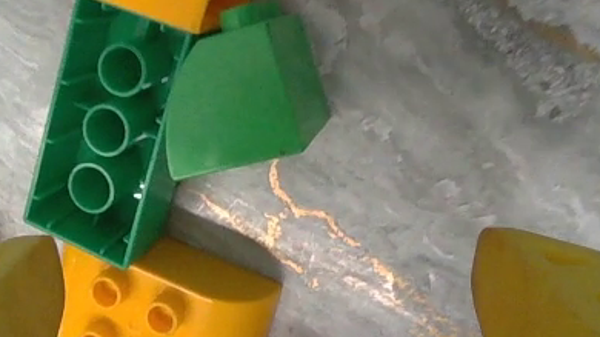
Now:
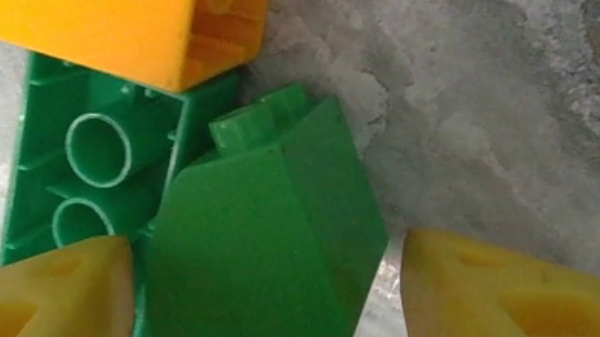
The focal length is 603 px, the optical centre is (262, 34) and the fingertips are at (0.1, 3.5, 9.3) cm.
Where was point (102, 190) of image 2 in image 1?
[121, 98]
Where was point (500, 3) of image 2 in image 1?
out of view
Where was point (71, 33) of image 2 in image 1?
out of view
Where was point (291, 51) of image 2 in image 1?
out of view
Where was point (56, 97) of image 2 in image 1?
[92, 34]
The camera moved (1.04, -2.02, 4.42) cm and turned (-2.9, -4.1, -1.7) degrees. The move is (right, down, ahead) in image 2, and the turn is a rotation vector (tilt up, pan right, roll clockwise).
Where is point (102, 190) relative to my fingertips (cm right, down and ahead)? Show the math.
Match in image 1: (121, 98)
Lens distortion: small
With the camera's turn undone = (121, 98) rotated by (2.9, 4.1, 1.7) degrees = (165, 63)
Parallax in y = 63 − 190 = -127 px
Pixels from centre = 63 − 34 = 29 px
Depth = (focal length × move down − pixels from centre × move ahead) / parallax = (603 × (-2.02) − 29 × 4.42) / (-127) = (-1218.06 − 128.18) / (-127) = -1346.24 / (-127) = 10.6 cm
Right of the camera = (x − centre x) × depth / focal length = (102 − 262) × 10.6 / 603 = -2.8 cm
Down from the camera = (y − centre y) × depth / focal length = (190 − 34) × 10.6 / 603 = 2.7 cm
From the fingertips = (right, down, depth) − fingertips = (-2.8, 2.7, 10.6) − (0.1, 3.5, 9.3) = (-2.9, -0.8, 1.3) cm
Would closing now pinch that exact spot? maybe
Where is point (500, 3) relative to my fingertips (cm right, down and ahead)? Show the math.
Match in image 1: out of view, so can't triangulate
Depth ≈ 9.6 cm
Right of the camera = (x − centre x) × depth / focal length = (500 − 262) × 9.6 / 603 = 3.8 cm
Down from the camera = (y − centre y) × depth / focal length = (3 − 34) × 9.6 / 603 = -0.5 cm
From the fingertips = (right, down, depth) − fingertips = (3.8, -0.5, 9.6) − (0.1, 3.5, 9.3) = (3.7, -4.0, 0.3) cm
Would closing now pinch that exact spot? no
